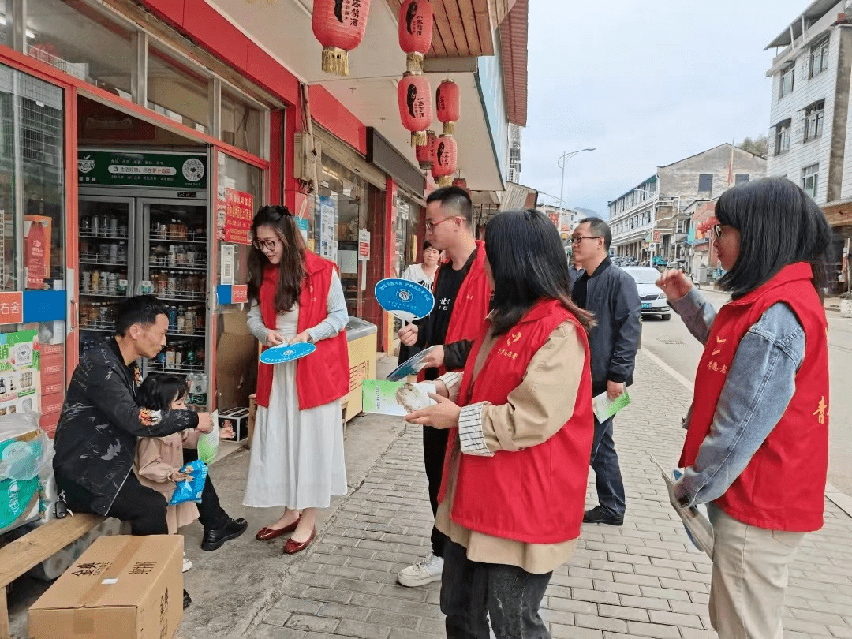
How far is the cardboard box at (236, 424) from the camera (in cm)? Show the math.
Edge pixels: (234, 407), (234, 441)
Physical size ≈ 30.5 cm
Size in pixels = 441 - 407 = 34 px
Focal length ≈ 570 px
Distance = focal length * physical size / size in pixels = 570 * 30.5 / 34 = 511.3 cm
